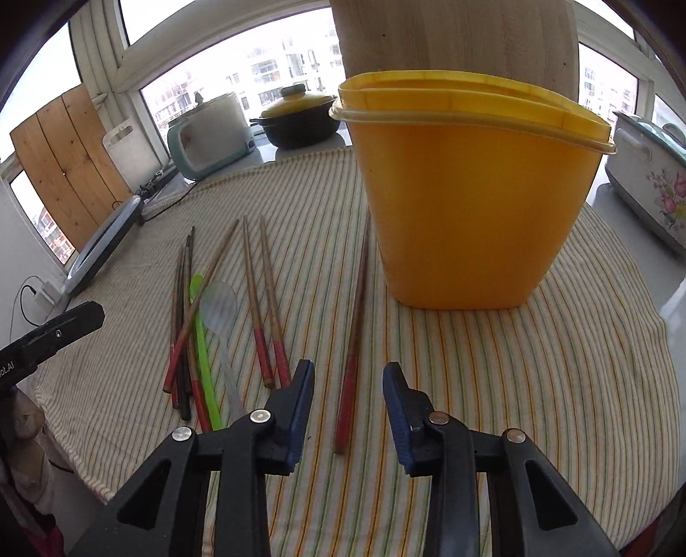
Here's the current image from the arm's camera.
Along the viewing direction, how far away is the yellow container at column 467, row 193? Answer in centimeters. 10.1
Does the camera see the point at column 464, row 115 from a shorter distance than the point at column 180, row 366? yep
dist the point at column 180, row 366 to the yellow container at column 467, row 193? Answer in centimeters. 22.7
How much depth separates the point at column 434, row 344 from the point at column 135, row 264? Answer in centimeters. 14.0
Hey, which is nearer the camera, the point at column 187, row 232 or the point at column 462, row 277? point at column 462, row 277
